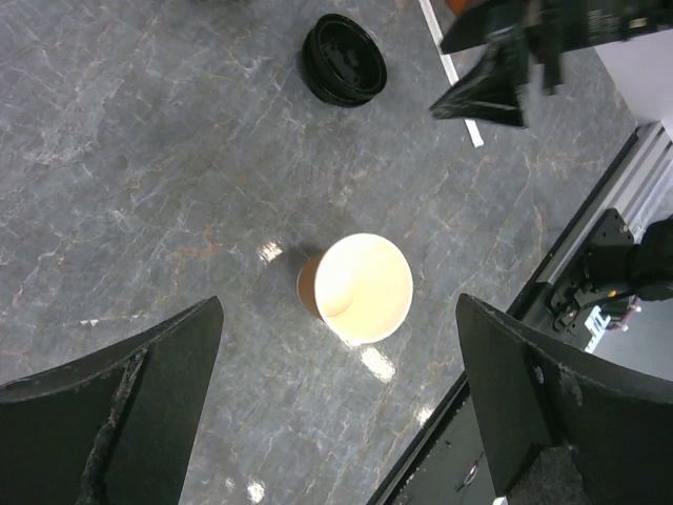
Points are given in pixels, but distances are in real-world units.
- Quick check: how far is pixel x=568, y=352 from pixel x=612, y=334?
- About 61.8 cm.
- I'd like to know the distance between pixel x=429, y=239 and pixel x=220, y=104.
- About 26.4 cm.
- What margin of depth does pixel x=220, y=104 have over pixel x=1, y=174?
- About 7.2 cm.
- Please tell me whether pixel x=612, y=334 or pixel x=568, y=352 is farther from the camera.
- Pixel x=612, y=334.
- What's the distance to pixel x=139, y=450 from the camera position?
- About 8.9 cm.
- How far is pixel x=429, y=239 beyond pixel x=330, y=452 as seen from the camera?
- About 6.4 cm.
